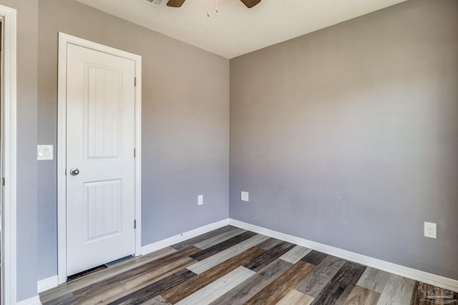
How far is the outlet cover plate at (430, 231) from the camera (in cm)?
202.5
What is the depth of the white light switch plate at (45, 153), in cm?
194.9
